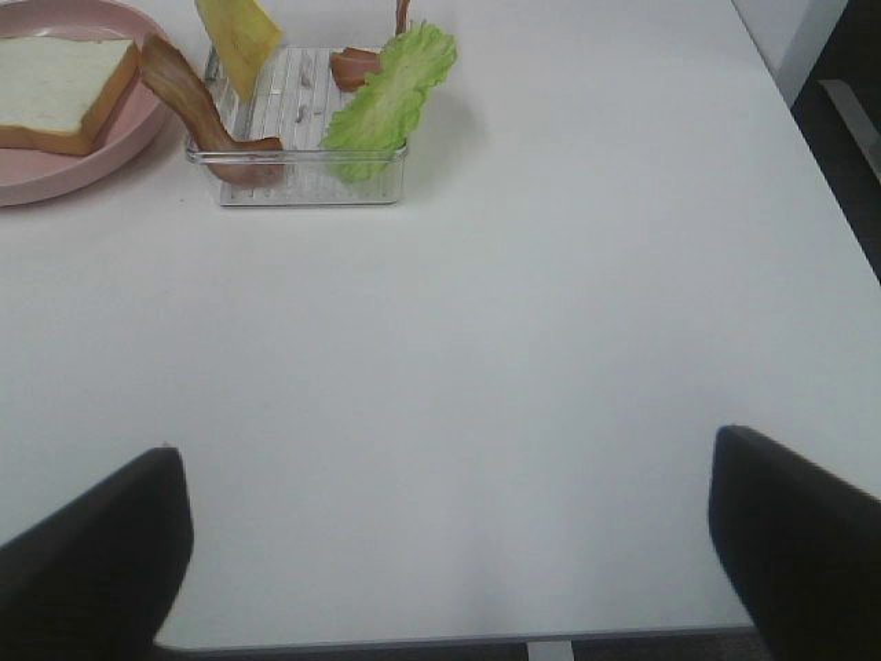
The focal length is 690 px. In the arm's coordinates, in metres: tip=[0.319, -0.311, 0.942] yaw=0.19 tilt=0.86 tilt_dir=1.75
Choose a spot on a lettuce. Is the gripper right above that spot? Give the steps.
Lettuce: pixel (417, 58)
Where the gripper would land: (420, 605)
Offset right in the image ≈ -0.004 m
Offset up in the image ≈ 0.312 m
Image right, in the arm's axes = (cos(yaw), sin(yaw)) = (cos(0.19), sin(0.19)) = (0.982, 0.189)
Image up, in the arm's axes = (-sin(yaw), cos(yaw)) = (-0.189, 0.982)
Move = offset right × image right + offset up × image up = -0.004 × (0.982, 0.189) + 0.312 × (-0.189, 0.982) = (-0.063, 0.306) m
Goal = tip + move = (0.319, -0.311) + (-0.063, 0.306) = (0.256, -0.005) m
Length of the move = √((-0.063)² + 0.306²) = 0.312 m
Lined up (within 0.02 m)? 0.312 ≥ 0.02, so no
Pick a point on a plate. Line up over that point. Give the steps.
Plate: pixel (35, 175)
Where the gripper would land: (420, 605)
Offset right in the image ≈ -0.251 m
Offset up in the image ≈ 0.261 m
Image right, in the arm's axes = (cos(yaw), sin(yaw)) = (cos(0.19), sin(0.19)) = (0.982, 0.189)
Image up, in the arm's axes = (-sin(yaw), cos(yaw)) = (-0.189, 0.982)
Move = offset right × image right + offset up × image up = -0.251 × (0.982, 0.189) + 0.261 × (-0.189, 0.982) = (-0.296, 0.209) m
Goal = tip + move = (0.319, -0.311) + (-0.296, 0.209) = (0.023, -0.102) m
Length of the move = √((-0.296)² + 0.209²) = 0.362 m
Already lined up (within 0.02 m)? 0.362 ≥ 0.02, so no
